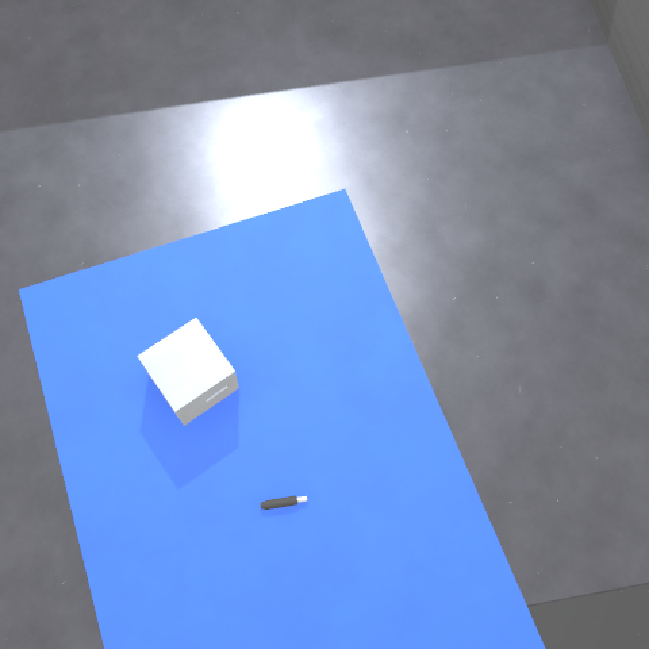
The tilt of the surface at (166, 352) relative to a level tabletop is 0°.
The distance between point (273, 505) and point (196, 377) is 157 mm.
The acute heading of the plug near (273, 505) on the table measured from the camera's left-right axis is 10°.
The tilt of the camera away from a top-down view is 20°.
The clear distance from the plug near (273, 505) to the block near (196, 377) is 118 mm.
